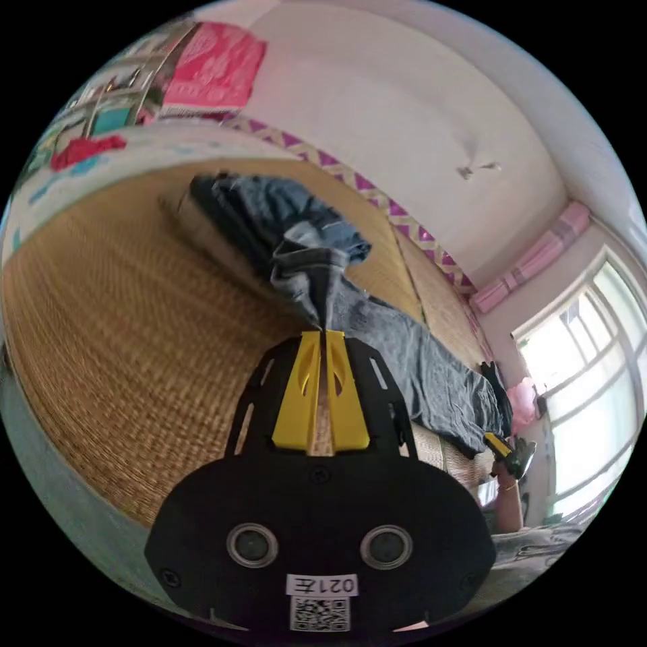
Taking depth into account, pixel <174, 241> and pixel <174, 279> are 0.126 meters apart.
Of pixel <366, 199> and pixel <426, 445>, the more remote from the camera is pixel <366, 199>.
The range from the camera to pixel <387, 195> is 2.118 meters.
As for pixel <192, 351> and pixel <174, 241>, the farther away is pixel <174, 241>.
